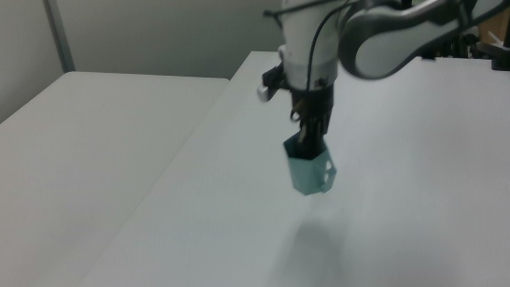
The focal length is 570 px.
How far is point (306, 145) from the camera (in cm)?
101.5
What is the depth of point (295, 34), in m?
0.88
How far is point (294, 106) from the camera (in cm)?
100.0
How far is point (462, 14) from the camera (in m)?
0.77
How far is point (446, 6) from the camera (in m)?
0.77
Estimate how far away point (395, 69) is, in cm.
82.5
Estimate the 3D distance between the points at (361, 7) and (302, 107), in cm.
21.1
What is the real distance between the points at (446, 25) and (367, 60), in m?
0.11
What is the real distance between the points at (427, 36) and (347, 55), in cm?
11.0
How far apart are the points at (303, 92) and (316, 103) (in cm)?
3.0
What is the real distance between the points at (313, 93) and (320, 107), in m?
0.03
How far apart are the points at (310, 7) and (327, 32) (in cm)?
5.1
